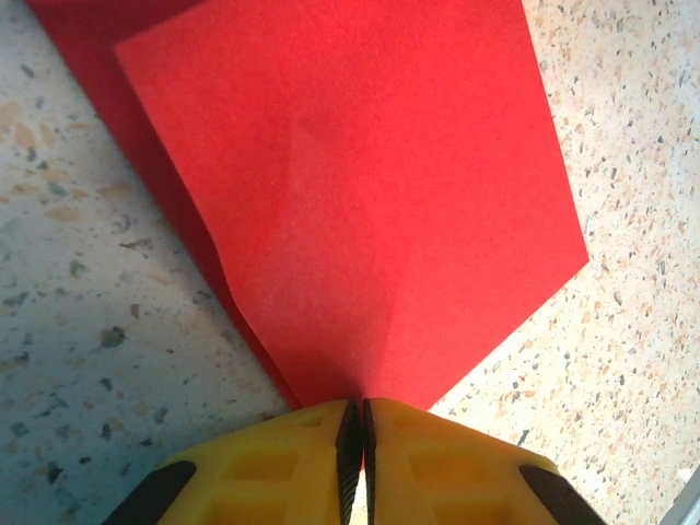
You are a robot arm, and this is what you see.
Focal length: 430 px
Along the camera's viewing axis, the spot at 626,263 is 5.3 inches out.
Of the spot at 529,166 and the spot at 261,37, the one in front from the camera's view is the spot at 261,37.
The estimated depth of the spot at 86,436 from the camera is 2.7 inches.
From where the picture was taken, the spot at 420,216 is about 3.7 inches away.
The camera's distance to the spot at 14,302 comes out to 2.4 inches.
